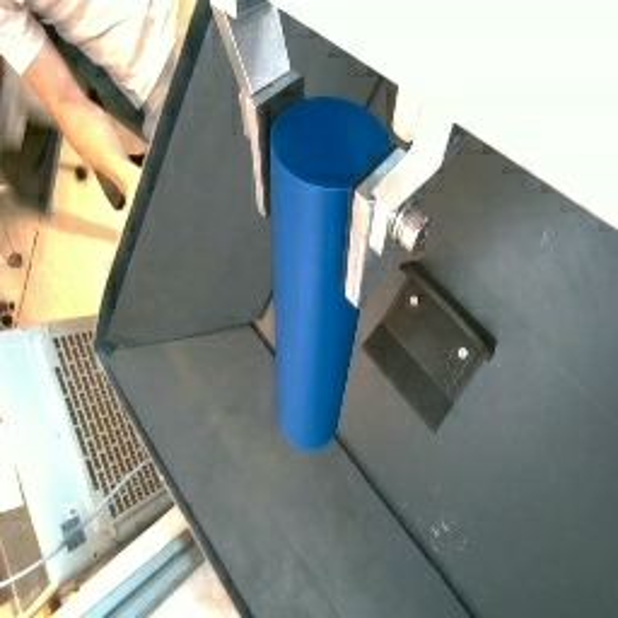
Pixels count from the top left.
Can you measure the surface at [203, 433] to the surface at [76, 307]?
Approximately 197.2 centimeters.

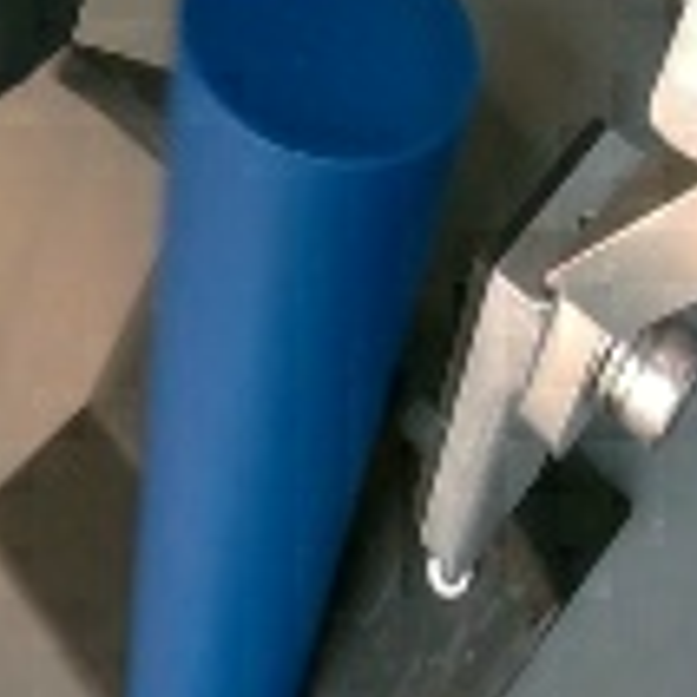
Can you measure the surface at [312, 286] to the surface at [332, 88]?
Approximately 1.9 centimeters.

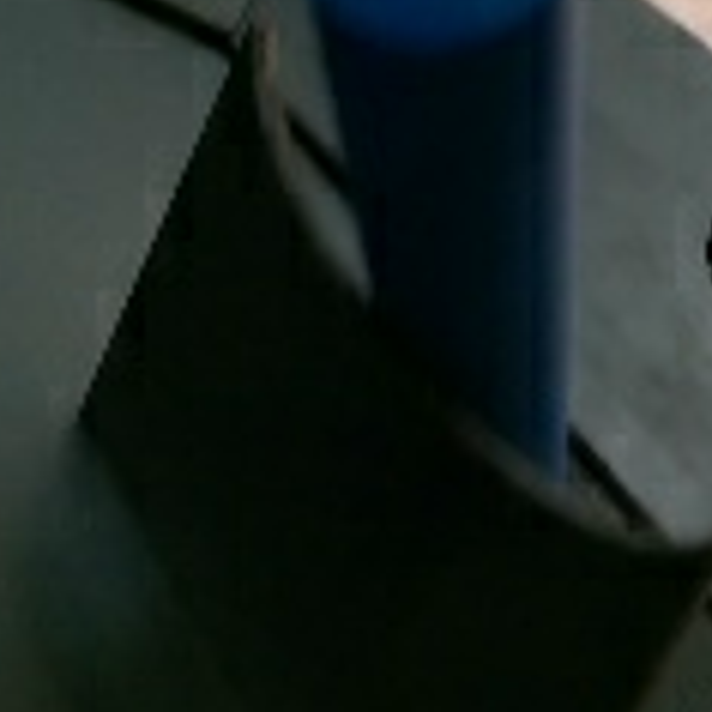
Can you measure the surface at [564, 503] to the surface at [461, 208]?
Approximately 3.9 centimeters.

